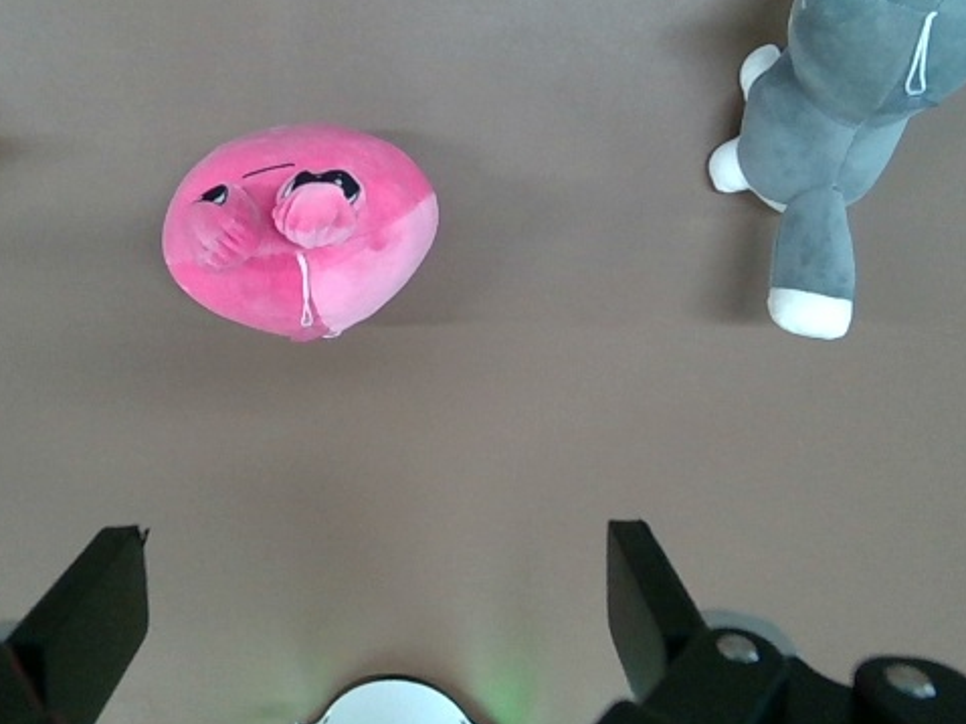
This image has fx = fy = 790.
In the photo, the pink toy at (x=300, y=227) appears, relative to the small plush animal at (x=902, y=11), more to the left.
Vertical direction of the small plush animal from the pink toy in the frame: up
